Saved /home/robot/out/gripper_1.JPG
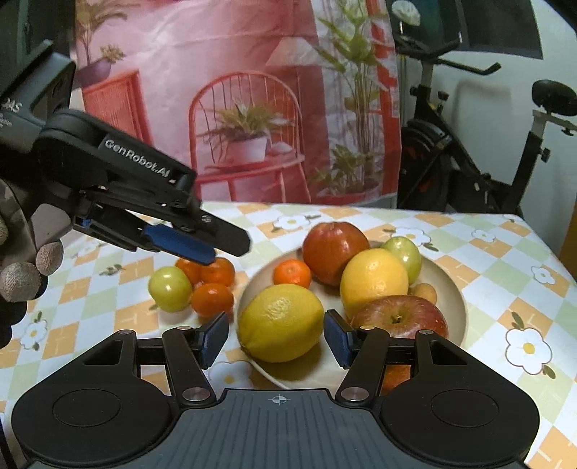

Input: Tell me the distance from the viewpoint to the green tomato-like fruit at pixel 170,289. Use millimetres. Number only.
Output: 246
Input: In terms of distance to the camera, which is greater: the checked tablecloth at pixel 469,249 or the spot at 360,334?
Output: checked tablecloth at pixel 469,249
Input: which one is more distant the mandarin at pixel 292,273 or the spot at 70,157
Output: mandarin at pixel 292,273
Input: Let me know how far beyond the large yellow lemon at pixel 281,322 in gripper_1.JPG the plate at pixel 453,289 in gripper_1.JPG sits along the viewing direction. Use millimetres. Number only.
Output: 30
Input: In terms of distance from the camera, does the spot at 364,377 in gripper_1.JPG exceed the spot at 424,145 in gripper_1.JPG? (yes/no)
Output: No
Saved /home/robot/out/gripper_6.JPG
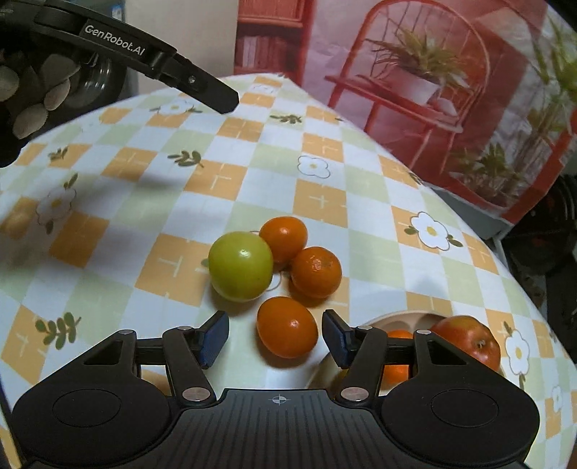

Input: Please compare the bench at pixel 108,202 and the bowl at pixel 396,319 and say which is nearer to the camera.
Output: bowl
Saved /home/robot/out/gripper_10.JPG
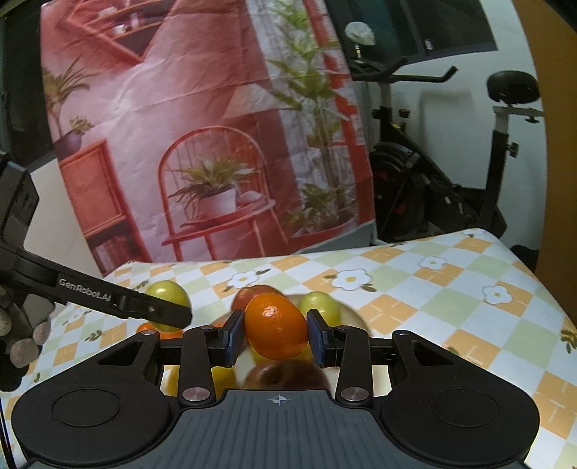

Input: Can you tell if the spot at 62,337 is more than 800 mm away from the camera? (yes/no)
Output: No
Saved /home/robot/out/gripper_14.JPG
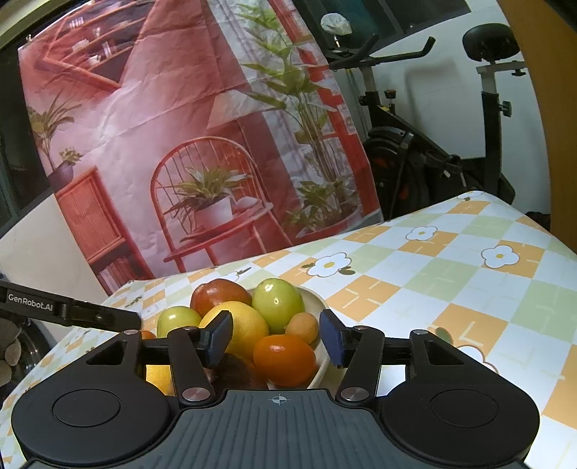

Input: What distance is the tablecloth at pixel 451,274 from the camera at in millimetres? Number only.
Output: 206
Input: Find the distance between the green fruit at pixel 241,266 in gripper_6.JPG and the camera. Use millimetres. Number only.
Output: 164
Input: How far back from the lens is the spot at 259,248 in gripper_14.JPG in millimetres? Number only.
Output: 1069
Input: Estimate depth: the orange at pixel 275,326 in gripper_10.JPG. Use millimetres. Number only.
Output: 129
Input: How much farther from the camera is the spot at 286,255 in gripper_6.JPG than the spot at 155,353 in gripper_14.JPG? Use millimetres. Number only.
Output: 113
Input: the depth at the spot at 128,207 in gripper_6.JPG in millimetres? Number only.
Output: 230
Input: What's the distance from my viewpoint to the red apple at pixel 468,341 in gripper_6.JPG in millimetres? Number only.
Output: 133
